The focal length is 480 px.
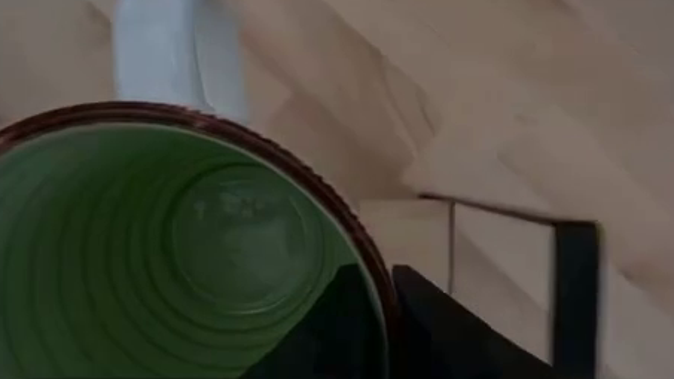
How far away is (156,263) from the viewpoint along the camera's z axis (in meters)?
0.137

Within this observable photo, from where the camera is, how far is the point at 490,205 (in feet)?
0.921

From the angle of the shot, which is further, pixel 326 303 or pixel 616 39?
pixel 616 39

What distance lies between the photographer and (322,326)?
7.4 cm

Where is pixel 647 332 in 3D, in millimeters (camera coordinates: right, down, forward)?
(185, 85, 280)

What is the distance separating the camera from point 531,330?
0.281m

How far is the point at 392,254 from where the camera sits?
0.762 ft

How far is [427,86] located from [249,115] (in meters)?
0.105

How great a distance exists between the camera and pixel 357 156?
28.2 cm

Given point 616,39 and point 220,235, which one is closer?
point 220,235

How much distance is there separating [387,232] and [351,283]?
14.3 centimetres

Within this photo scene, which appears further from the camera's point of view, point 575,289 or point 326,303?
point 575,289

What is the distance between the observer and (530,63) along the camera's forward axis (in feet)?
0.921

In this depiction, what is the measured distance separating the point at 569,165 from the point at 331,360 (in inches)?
10.20

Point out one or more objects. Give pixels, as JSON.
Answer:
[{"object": "white handle", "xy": [158, 48]}]

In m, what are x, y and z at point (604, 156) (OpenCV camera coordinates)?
(0.157, -0.019, 0.280)

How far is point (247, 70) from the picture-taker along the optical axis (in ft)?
0.926

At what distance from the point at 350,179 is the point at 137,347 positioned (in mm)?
176
